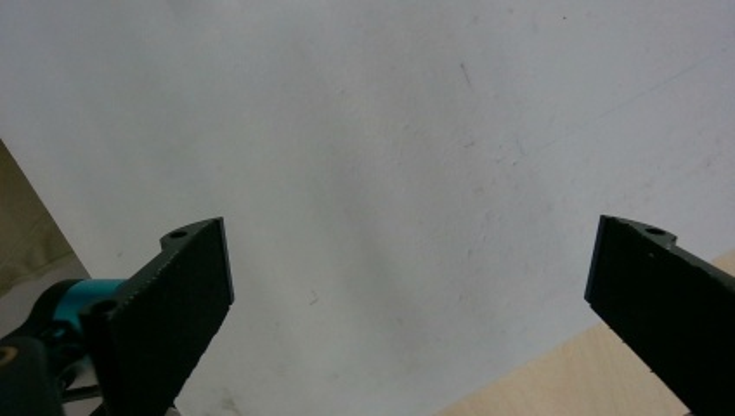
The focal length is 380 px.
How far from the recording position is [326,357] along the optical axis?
8.71 inches

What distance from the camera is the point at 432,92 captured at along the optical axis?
0.700 ft

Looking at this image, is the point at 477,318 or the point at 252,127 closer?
the point at 252,127

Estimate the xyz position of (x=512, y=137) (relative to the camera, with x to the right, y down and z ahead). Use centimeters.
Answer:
(8.5, -4.1, 22.1)

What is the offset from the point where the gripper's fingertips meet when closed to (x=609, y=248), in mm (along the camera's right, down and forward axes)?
(50, 3, -22)

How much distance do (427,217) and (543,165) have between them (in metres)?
0.08

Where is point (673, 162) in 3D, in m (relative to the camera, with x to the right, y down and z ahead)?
(0.192, -0.028, 0.234)

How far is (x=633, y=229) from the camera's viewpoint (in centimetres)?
8.3

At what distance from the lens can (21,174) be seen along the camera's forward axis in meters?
0.20

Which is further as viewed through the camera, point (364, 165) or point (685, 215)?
point (685, 215)

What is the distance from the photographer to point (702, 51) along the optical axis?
0.23 m

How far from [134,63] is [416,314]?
20.8 cm

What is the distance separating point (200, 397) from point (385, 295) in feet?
0.40

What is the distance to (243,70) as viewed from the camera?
20.1cm

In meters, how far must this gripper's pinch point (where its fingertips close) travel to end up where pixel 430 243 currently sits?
0.11

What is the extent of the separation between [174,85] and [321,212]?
10.3 centimetres

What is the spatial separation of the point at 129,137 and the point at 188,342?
163 millimetres

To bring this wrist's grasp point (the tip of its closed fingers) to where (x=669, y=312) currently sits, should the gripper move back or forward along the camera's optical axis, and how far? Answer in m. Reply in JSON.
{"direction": "back", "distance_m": 0.038}

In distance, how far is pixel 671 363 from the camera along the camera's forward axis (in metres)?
0.07

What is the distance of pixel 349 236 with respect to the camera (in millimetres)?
216

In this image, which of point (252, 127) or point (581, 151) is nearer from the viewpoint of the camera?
point (252, 127)

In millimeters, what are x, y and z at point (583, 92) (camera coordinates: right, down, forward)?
(129, -68, 223)

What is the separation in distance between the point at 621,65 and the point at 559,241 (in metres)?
0.11

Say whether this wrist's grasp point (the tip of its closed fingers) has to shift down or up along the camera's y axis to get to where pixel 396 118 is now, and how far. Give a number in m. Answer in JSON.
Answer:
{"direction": "up", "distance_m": 0.057}

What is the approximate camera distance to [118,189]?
200 mm
